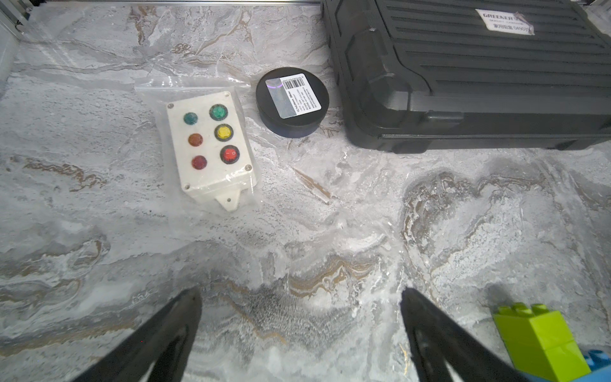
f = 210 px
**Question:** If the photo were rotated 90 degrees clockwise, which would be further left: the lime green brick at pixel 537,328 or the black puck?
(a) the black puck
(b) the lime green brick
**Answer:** b

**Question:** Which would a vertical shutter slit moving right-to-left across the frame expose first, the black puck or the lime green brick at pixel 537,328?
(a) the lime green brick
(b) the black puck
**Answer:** a

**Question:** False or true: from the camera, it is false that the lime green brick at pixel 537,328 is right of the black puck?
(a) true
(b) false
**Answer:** b

